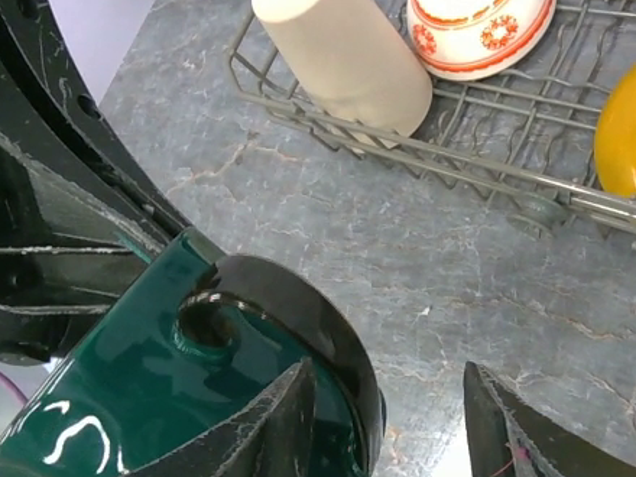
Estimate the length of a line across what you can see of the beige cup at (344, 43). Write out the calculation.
Real size: about 6.8 cm
Opposite edges: (298, 78), (382, 15)
Size in pixels = sqrt((382 - 298)^2 + (78 - 15)^2) = 105 px
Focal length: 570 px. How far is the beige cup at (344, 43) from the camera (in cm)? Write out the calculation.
Depth = focal length * real size / size in pixels = 570 * 6.8 / 105 = 36.9 cm
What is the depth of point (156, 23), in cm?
67.3
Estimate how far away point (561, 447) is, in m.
0.089
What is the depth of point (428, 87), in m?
0.422
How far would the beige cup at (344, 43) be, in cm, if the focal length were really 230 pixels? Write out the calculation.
Depth = focal length * real size / size in pixels = 230 * 6.8 / 105 = 14.9 cm
